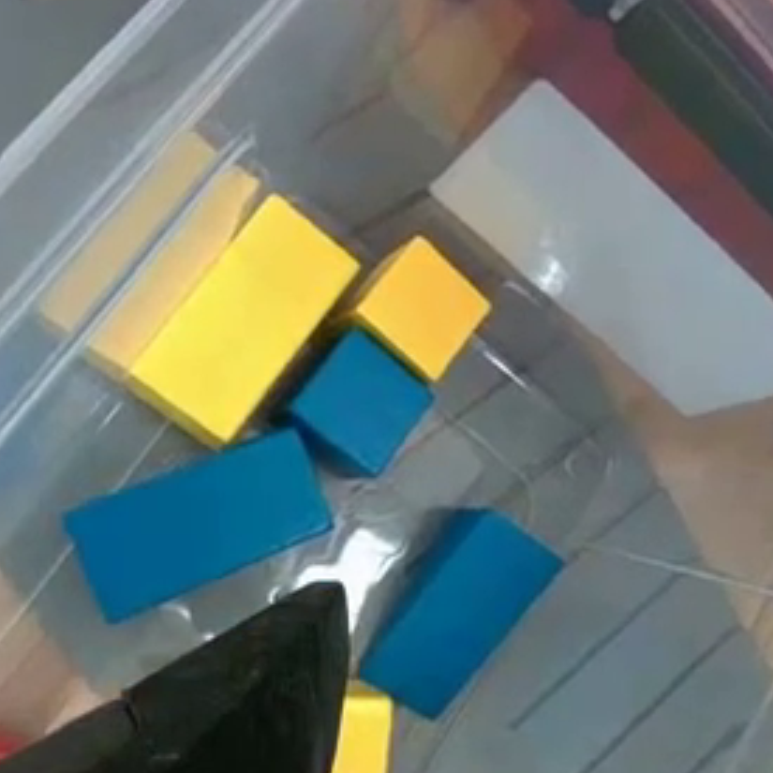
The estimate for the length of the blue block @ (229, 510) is 6.3 cm.
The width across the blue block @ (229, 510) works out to 3.1 cm.
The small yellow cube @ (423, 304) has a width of 3.4 cm.
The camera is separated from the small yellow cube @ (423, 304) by 27.0 cm.
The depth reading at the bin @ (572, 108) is 21.3 cm.
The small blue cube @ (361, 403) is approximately 3.2 cm in width.
